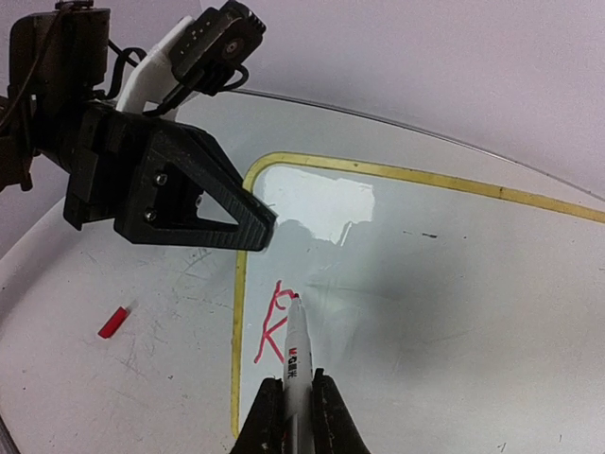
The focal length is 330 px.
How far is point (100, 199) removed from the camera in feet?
0.479

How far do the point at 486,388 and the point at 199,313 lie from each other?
269mm

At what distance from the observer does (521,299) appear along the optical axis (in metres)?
0.132

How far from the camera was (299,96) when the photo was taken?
26.30 inches

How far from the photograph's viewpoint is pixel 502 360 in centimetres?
14.0

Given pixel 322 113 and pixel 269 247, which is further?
pixel 322 113

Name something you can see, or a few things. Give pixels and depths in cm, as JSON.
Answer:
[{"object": "marker", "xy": [295, 345], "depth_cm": 10.7}, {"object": "whiteboard", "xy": [454, 284], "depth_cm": 14.2}]

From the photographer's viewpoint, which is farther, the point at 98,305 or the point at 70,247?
the point at 70,247

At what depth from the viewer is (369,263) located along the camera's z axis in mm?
153

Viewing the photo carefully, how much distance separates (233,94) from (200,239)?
604mm

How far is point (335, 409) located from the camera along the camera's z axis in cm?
7.1

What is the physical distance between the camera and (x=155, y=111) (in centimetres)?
17.0

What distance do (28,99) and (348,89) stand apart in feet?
1.791

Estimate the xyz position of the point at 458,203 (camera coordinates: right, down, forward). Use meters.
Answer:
(0.074, -0.011, 0.135)

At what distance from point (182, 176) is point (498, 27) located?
469 millimetres

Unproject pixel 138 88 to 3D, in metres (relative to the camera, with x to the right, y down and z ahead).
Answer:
(-0.086, -0.078, 0.155)

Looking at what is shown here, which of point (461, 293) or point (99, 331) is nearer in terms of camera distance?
point (461, 293)

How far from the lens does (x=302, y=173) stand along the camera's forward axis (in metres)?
0.155
